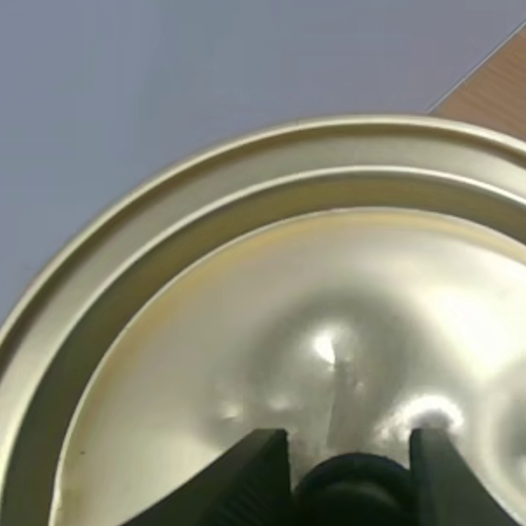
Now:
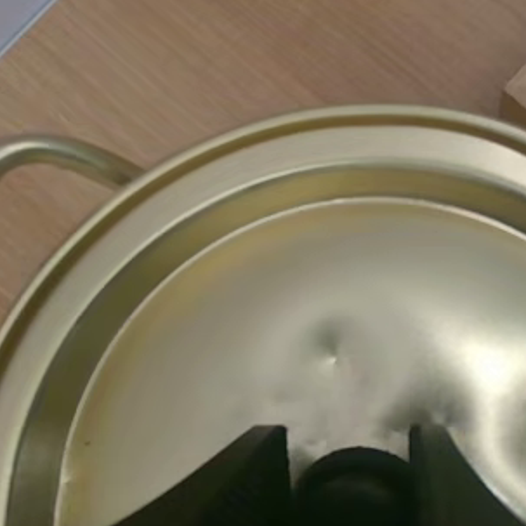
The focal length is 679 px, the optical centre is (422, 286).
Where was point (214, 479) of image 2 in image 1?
on the gripper
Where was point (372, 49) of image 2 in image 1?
hidden
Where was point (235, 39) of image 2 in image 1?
hidden
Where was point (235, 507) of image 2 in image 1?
on the gripper
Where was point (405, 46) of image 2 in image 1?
hidden
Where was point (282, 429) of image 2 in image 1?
on the gripper
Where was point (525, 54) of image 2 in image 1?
out of view
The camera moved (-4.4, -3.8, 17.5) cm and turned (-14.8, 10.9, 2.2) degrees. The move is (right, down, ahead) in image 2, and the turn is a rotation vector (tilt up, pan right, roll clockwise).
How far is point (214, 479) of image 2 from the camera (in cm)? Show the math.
Match in image 1: it moves with the camera, so can't triangulate
Depth by eye ≈ 10.0 cm
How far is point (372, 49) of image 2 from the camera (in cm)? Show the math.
Match in image 1: hidden, so can't triangulate
Depth by eye ≈ 22.4 cm
